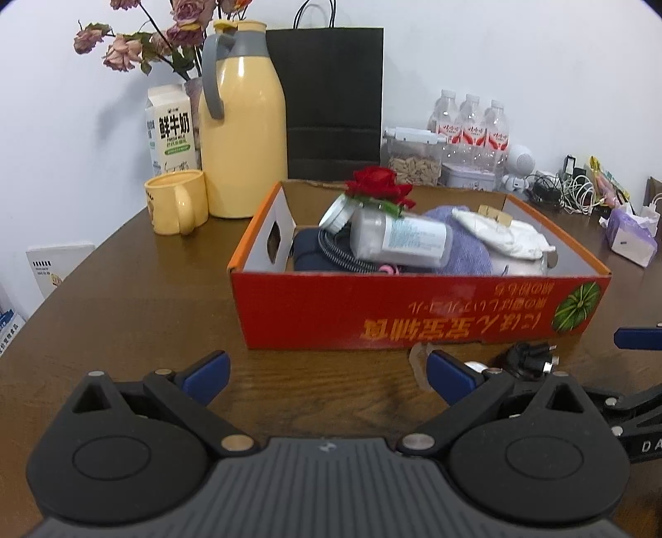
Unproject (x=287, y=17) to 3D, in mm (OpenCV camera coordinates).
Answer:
(-88, -545, 476)

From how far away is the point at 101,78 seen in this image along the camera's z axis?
1.629 feet

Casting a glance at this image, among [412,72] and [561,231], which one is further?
[412,72]

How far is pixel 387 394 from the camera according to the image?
19.4cm

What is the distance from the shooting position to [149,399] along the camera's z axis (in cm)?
7.8

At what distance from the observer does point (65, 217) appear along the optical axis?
0.688 meters

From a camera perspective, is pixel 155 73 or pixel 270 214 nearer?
pixel 270 214

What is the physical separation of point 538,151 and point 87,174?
4.001 ft

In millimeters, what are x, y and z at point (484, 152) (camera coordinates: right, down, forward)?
(346, -276, 588)

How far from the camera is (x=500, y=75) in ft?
1.731

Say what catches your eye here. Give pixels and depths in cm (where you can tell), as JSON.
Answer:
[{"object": "red cardboard box", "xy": [414, 306], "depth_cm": 20.1}, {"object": "black cable", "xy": [530, 360]}, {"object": "yellow thermos", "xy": [242, 124], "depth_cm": 38.3}, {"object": "tissue pack", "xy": [631, 238]}, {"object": "white bottle", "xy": [397, 240], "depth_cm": 24.7}, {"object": "white bag", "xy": [501, 236], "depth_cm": 24.4}]

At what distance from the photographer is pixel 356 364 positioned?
217 mm

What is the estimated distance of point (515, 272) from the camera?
23.6 cm

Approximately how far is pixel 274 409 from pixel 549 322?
0.234 meters

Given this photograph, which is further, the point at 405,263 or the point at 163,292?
the point at 163,292

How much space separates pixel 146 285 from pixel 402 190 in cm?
27.9

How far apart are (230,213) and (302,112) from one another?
235mm

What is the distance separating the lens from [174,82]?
537 mm
